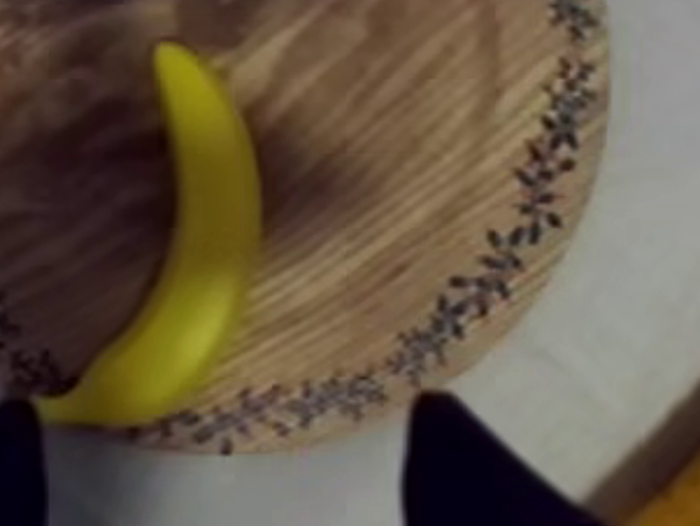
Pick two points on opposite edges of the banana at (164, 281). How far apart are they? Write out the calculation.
Actual size ≈ 12.3 cm
Opposite edges: (116, 424), (228, 96)
Apparent size = sqrt((228 - 116)^2 + (424 - 96)^2) = 347 px
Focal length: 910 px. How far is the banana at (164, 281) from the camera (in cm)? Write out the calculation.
Distance = focal length * actual size / apparent size = 910 * 12.3 / 347 = 32.3 cm
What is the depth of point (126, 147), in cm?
33.7
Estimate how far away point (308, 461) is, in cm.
35.8
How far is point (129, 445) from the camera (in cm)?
34.9
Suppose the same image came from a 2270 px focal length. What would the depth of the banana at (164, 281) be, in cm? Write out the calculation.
Distance = focal length * actual size / apparent size = 2270 * 12.3 / 347 = 80.5 cm
